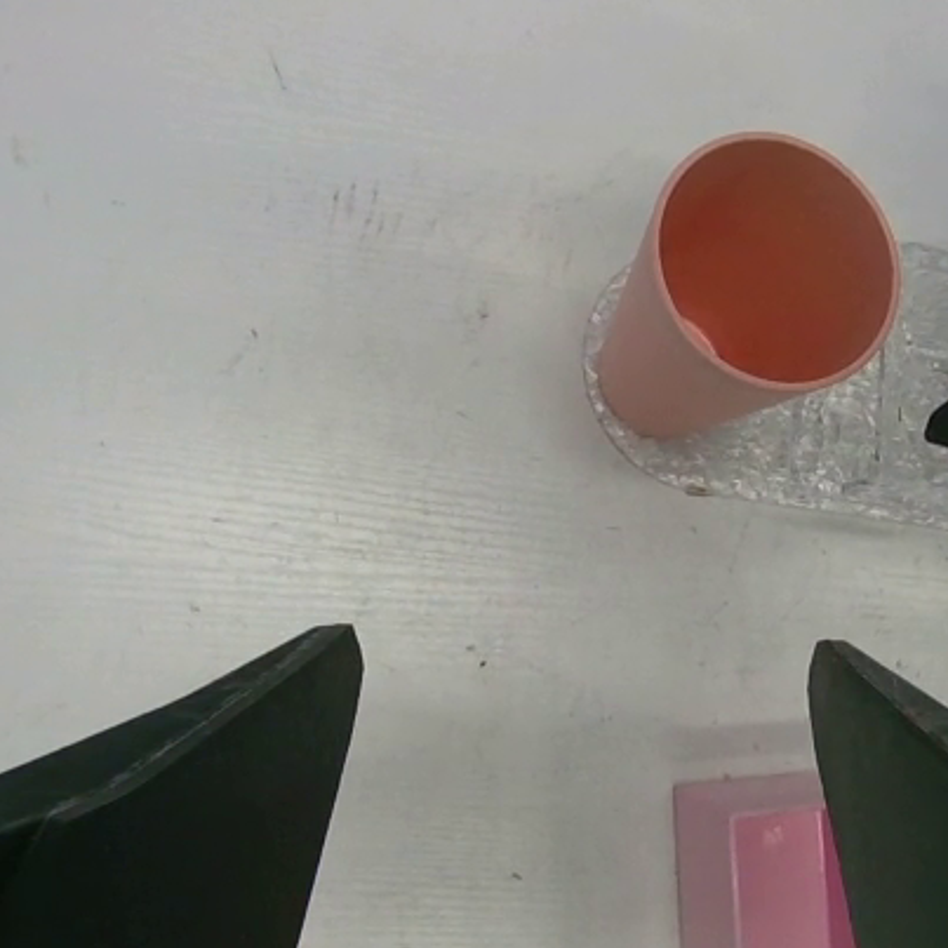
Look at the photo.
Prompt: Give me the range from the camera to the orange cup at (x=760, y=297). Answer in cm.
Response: 37.9

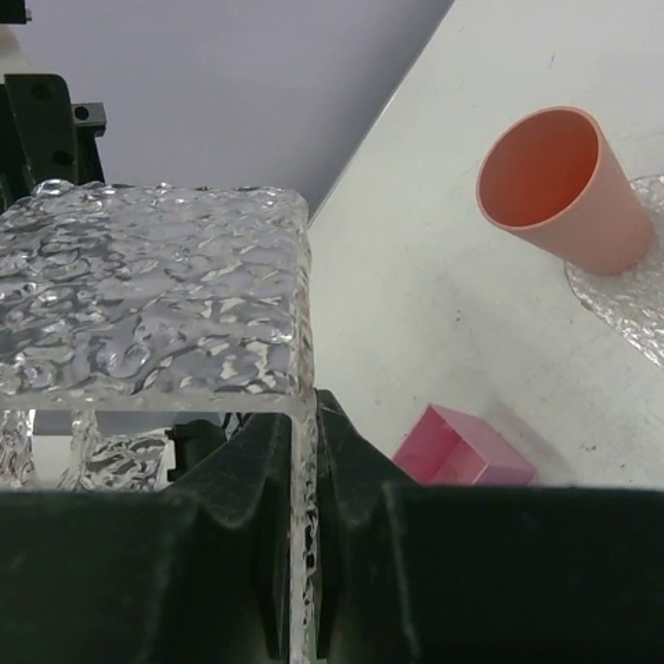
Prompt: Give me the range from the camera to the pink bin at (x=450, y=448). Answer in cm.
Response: 49.1

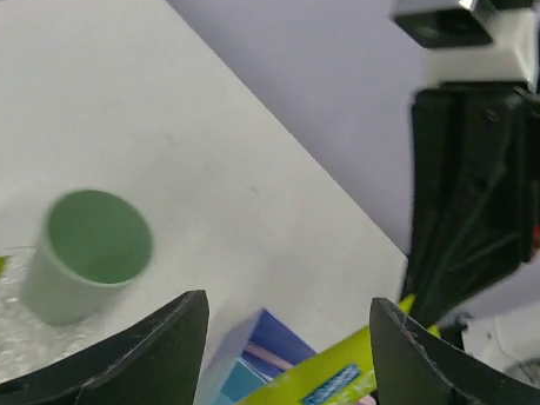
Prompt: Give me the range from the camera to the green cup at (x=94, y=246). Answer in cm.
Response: 42.8

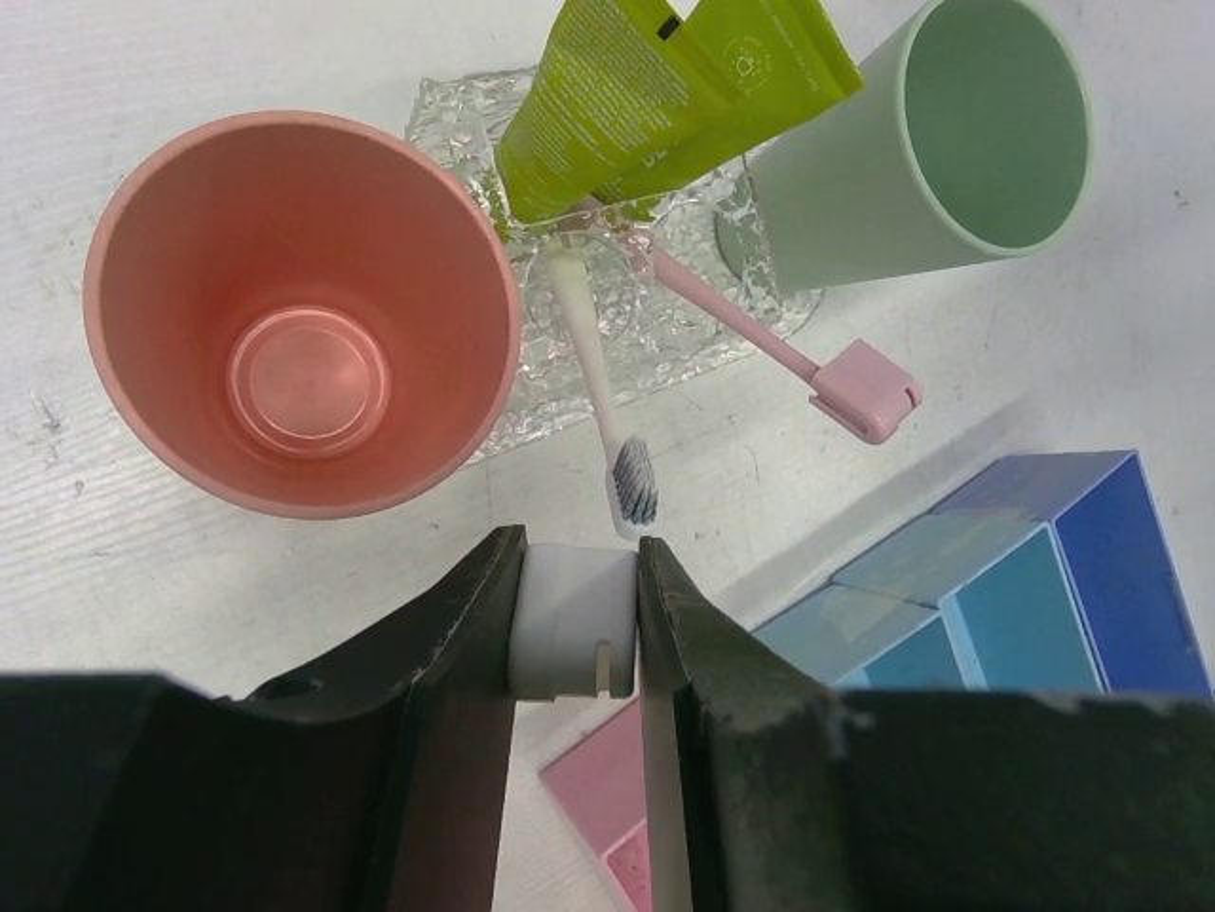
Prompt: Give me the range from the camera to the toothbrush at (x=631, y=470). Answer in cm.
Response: 17.3

